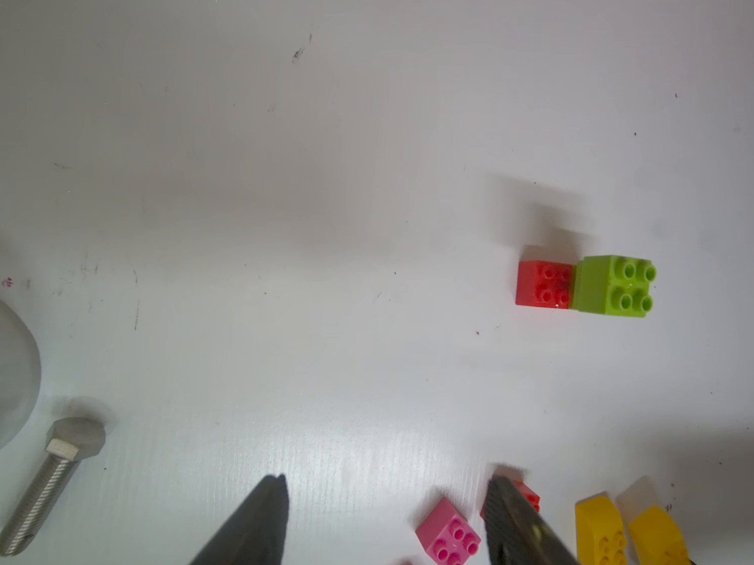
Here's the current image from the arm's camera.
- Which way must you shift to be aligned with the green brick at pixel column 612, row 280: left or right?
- Right.
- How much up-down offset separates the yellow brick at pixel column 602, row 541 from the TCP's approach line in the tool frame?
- Down 200 mm.
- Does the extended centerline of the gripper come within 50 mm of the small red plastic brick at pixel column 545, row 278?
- No.
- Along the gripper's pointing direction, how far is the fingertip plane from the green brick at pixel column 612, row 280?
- Approx. 142 mm.
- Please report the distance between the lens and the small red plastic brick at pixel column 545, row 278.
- Approx. 244 mm.
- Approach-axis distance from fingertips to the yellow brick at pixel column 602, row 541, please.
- Approx. 101 mm.
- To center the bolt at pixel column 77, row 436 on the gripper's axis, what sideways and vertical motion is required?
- Left 157 mm / down 46 mm.
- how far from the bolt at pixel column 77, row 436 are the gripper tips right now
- Approx. 174 mm.
